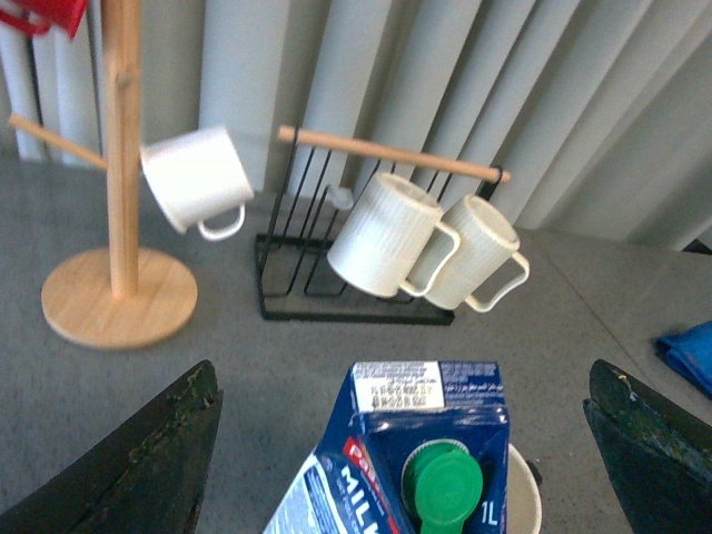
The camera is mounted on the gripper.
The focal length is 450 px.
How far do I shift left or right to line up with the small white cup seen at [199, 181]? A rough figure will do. Left 13 centimetres.
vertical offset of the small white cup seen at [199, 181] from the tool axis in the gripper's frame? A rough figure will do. Down 4 centimetres.
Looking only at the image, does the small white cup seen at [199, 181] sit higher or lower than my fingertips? Higher.
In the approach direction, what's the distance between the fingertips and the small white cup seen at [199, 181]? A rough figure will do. 25 centimetres.
